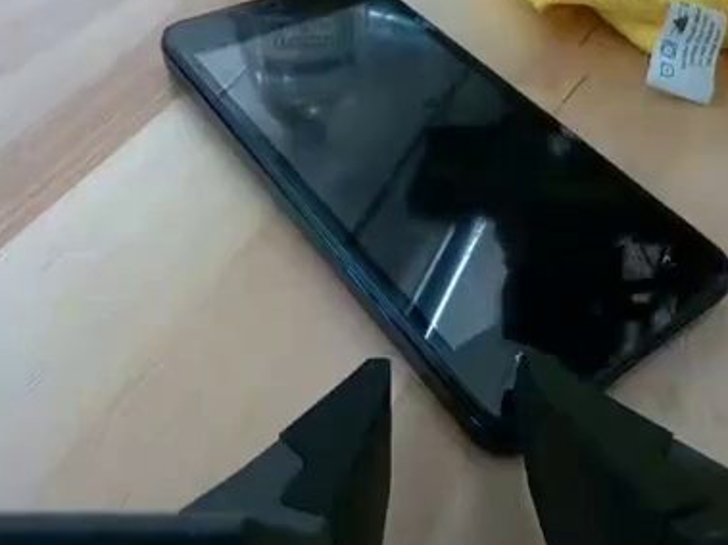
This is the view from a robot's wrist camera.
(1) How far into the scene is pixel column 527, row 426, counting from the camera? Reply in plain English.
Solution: I'd estimate 9.7cm.
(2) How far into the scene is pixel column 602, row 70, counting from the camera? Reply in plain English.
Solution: I'd estimate 17.6cm.
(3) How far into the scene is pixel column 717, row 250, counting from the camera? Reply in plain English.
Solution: I'd estimate 12.9cm.
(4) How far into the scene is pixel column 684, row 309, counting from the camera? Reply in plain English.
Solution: I'd estimate 12.0cm.
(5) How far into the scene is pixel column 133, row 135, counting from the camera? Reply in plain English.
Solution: I'd estimate 15.3cm.
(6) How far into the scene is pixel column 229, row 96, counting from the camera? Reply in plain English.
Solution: I'd estimate 15.4cm.
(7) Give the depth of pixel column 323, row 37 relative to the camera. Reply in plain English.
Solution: Depth: 17.0cm.
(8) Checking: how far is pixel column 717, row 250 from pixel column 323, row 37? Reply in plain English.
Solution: Somewhere around 11.3cm.
